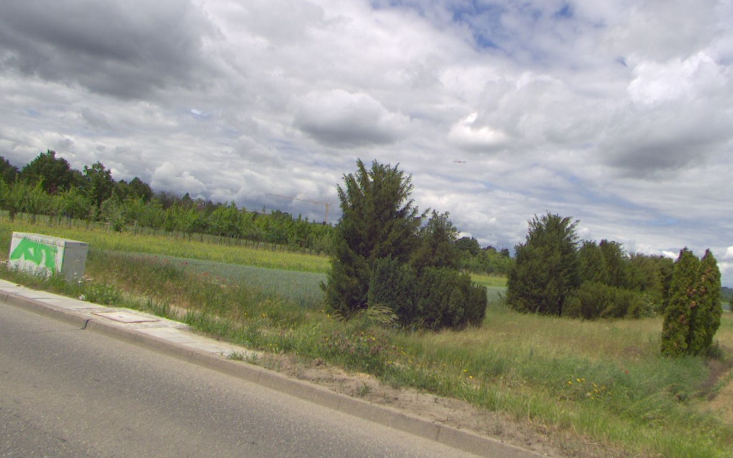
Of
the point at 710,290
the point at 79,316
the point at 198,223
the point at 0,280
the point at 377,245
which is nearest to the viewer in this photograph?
the point at 79,316

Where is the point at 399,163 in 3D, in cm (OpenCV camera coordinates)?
(117, -217, 2008)

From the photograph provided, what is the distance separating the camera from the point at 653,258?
54385 mm

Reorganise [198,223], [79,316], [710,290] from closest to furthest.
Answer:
[79,316] → [710,290] → [198,223]

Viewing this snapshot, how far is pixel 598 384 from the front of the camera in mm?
11468

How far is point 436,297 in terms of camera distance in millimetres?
18736

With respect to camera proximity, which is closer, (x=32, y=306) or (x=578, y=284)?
(x=32, y=306)

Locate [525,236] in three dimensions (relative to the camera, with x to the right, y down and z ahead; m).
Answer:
(9.30, 0.43, 33.28)

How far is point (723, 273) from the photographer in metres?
23.5

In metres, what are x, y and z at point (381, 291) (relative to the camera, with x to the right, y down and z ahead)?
(0.48, 1.76, 16.96)

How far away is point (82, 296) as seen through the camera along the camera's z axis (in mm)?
9371

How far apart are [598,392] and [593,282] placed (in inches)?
934

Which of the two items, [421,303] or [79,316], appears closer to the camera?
[79,316]

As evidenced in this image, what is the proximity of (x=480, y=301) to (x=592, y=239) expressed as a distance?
20.1 m

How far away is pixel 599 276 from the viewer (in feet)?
122

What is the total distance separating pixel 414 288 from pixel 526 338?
396cm

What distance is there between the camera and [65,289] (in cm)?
960

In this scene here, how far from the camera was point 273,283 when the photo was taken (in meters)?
22.5

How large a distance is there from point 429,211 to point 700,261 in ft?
35.1

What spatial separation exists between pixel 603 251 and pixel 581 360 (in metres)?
28.6

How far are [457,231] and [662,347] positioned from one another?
842cm

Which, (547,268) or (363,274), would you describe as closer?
(363,274)

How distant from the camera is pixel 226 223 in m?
78.7
